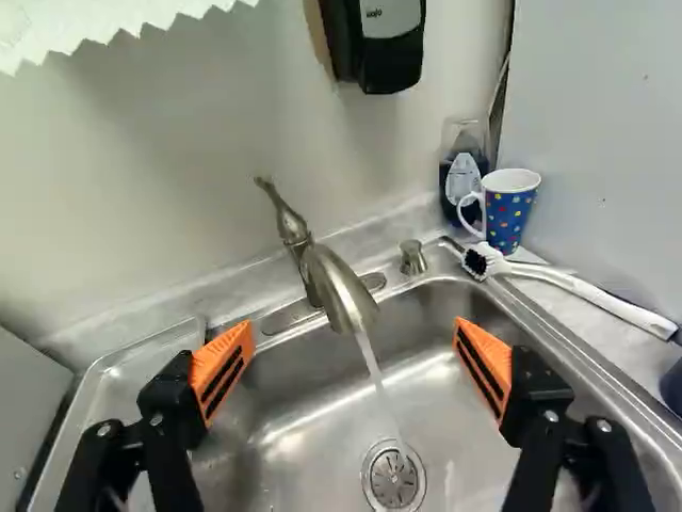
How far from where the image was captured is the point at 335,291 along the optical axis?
251 millimetres

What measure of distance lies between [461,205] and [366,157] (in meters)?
0.203

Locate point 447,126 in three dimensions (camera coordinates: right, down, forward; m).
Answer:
(0.174, -0.251, 0.456)

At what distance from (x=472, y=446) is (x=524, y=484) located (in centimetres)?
48.1

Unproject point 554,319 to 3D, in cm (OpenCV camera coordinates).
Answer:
(30.8, 8.1, 38.1)

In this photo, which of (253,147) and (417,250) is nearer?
(253,147)

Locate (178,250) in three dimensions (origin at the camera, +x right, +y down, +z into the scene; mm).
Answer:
(-313, -29, 463)

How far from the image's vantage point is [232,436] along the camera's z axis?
18.11 inches

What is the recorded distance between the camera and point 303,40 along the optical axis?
0.359 m

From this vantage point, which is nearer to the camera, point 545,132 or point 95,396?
point 545,132

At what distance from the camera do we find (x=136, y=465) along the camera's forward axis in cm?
10.5

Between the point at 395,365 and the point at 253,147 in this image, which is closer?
the point at 253,147

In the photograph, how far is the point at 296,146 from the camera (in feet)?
1.423

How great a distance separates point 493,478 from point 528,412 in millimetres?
454

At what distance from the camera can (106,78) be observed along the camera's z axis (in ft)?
1.024

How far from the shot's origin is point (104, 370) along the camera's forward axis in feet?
1.603

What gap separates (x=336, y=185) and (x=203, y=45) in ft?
0.887

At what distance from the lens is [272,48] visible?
35.3cm

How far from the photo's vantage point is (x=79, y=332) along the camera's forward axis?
0.468 metres

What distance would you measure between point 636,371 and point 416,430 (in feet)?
1.160

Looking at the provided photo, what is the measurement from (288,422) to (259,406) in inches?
2.93
